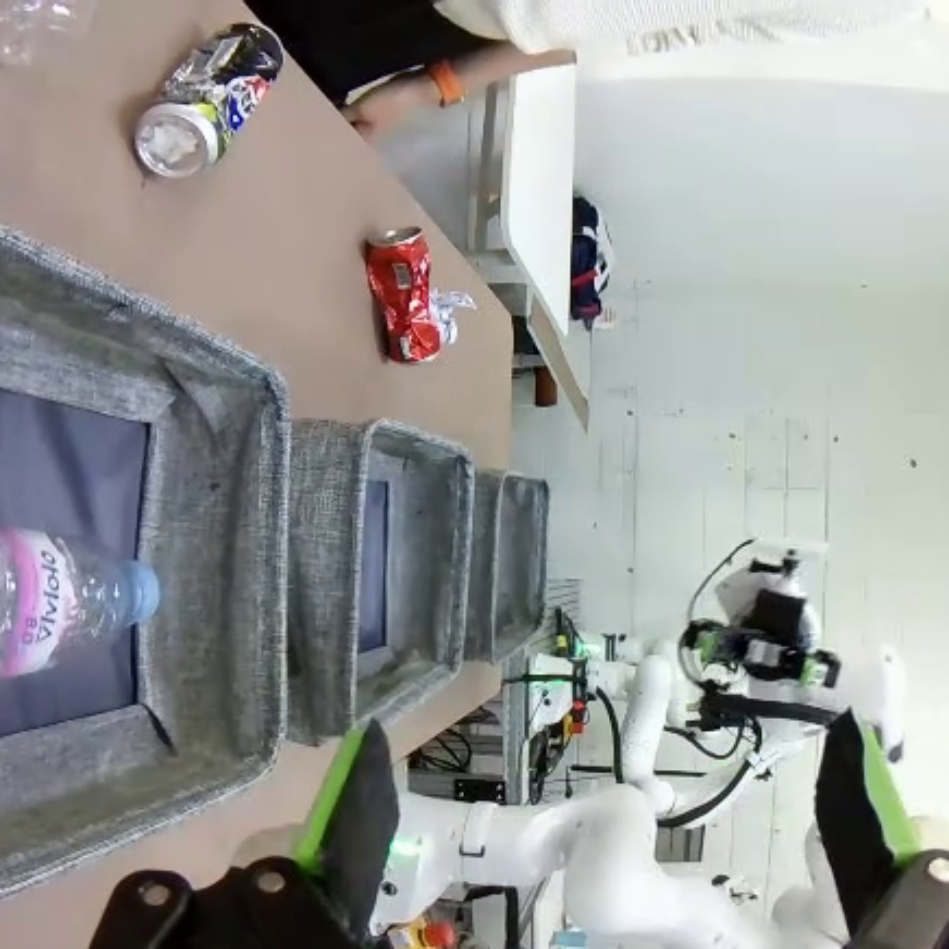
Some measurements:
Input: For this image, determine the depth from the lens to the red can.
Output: It's roughly 67.2 centimeters from the lens.
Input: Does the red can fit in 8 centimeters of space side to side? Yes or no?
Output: yes
